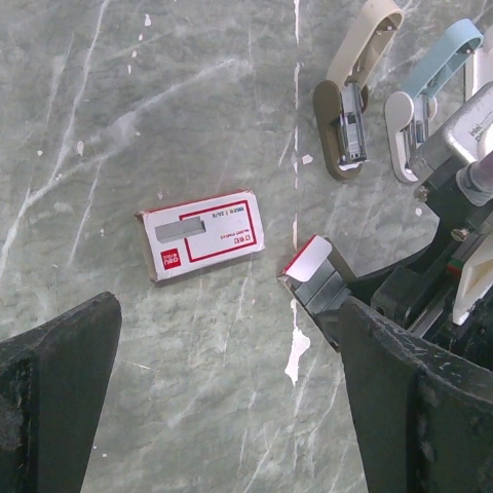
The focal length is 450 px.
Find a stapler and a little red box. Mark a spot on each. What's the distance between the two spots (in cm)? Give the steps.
Stapler: pixel (341, 95), depth ≈ 28.3 cm
Little red box: pixel (202, 231), depth ≈ 24.9 cm
Difference across the image ≈ 12.3 cm
Depth difference = 28.3 - 24.9 = 3.4 cm
Distance = sqrt(difference across the image^2 + depth difference^2) = sqrt(12.3^2 + 3.4^2) = 12.8 cm
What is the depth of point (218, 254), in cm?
25.3
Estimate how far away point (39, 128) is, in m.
0.223
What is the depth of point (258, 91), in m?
0.281
